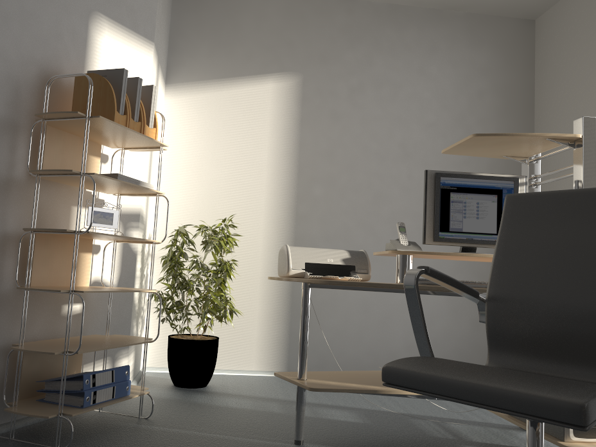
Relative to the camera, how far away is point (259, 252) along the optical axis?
14.1 ft

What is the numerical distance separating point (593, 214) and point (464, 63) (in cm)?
333

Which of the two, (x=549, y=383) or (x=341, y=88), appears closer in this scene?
(x=549, y=383)

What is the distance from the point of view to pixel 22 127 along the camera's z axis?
8.36 feet

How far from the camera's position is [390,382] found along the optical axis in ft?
4.62

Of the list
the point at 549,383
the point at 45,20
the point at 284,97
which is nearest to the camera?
the point at 549,383

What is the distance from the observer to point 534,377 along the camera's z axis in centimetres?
127

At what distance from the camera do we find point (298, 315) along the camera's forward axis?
4311 millimetres

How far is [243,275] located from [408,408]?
1.55m

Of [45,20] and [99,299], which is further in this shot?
[99,299]

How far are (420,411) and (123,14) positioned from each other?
9.38ft

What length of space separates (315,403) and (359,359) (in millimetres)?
1018

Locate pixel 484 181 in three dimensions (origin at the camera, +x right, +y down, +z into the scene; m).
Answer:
(0.94, -0.21, 2.87)

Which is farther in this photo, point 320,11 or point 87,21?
point 320,11

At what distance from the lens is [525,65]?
15.6 ft

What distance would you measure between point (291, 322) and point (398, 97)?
77.5 inches

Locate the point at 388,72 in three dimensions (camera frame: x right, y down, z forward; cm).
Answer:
(73, -122, 458)

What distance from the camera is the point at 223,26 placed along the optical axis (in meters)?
4.42

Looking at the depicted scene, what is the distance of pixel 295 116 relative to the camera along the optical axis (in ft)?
14.6

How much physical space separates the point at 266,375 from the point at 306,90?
2.20 meters

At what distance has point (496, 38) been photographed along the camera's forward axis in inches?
187

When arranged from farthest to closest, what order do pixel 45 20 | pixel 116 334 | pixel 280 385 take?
pixel 280 385, pixel 116 334, pixel 45 20

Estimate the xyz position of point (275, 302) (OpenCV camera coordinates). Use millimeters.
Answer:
(-167, 592, 4296)
